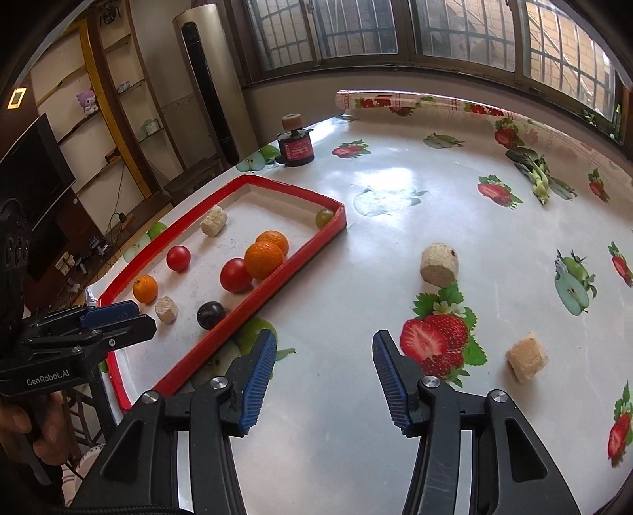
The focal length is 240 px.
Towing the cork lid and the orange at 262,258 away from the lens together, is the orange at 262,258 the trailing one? Yes
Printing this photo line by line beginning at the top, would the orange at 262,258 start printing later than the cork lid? Yes
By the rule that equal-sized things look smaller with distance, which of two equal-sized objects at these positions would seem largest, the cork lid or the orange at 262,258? The orange
